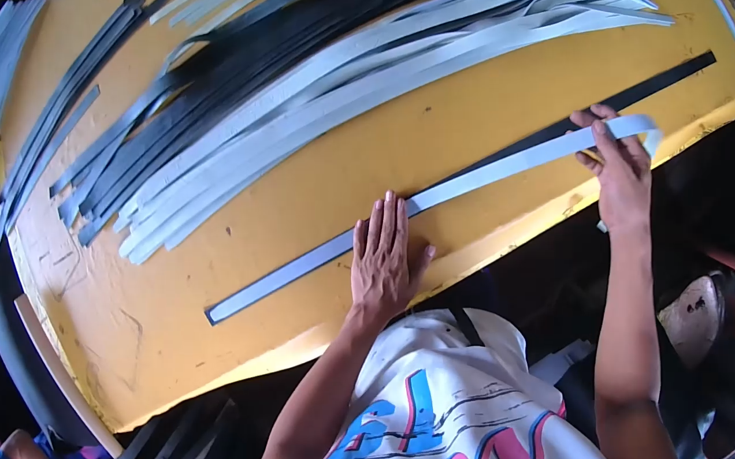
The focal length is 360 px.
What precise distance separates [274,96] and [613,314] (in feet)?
1.80

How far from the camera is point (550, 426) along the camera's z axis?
0.25 metres

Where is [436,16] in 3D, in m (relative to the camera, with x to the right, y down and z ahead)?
(0.092, -0.329, 0.469)

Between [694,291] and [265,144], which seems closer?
[265,144]

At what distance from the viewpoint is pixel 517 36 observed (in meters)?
0.46

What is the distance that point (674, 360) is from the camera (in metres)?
0.68

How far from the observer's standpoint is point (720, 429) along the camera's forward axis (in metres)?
0.59

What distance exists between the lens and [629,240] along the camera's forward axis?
0.31 metres

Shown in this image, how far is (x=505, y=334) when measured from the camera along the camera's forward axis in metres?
0.50

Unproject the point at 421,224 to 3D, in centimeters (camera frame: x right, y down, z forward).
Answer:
(7.9, -0.7, 51.7)

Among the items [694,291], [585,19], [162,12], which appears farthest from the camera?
[694,291]

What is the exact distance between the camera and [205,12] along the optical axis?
1.675 feet

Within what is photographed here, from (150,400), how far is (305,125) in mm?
618

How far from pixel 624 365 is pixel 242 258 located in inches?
21.78

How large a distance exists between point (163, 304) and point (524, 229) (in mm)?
636

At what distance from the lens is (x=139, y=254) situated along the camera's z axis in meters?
0.54

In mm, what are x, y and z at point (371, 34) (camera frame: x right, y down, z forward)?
(-3, -297, 483)

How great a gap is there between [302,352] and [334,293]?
0.12 metres

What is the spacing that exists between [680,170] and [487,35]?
4.371 feet

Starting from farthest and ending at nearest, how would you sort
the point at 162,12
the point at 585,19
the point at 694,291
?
the point at 694,291, the point at 162,12, the point at 585,19

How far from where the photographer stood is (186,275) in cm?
54.6
